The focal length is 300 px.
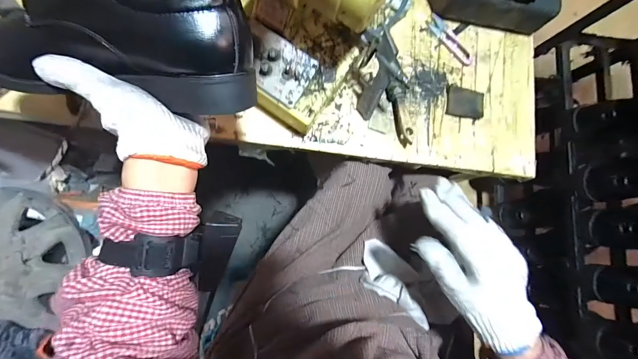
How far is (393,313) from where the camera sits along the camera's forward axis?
38.1 centimetres

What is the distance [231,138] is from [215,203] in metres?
0.488

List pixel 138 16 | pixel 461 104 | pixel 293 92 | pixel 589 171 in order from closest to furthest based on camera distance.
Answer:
pixel 138 16, pixel 293 92, pixel 461 104, pixel 589 171

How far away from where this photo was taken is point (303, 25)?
16.19 inches

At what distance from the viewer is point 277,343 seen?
348mm

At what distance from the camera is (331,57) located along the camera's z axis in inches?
16.08

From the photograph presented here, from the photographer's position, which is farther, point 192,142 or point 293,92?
point 293,92

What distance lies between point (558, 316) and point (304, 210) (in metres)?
0.758

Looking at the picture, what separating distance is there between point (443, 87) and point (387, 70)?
0.472 feet

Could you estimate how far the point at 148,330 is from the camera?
0.236 m

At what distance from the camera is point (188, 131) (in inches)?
10.14

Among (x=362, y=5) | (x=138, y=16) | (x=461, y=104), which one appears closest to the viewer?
(x=138, y=16)

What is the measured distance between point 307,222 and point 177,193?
0.235m

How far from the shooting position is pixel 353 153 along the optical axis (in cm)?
45.4

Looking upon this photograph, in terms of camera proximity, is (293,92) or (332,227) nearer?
(293,92)

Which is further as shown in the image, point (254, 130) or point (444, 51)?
point (444, 51)

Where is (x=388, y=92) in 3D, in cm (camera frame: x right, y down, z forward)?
(10.7, -13.5, 46.2)

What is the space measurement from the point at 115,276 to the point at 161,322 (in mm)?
53

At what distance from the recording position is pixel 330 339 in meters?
0.283

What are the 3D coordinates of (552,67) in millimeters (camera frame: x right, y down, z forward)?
(555, -266, 712)

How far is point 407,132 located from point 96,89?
373mm

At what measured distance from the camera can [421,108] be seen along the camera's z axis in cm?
47.6

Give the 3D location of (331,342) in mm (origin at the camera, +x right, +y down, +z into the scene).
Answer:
(11, 153, 279)
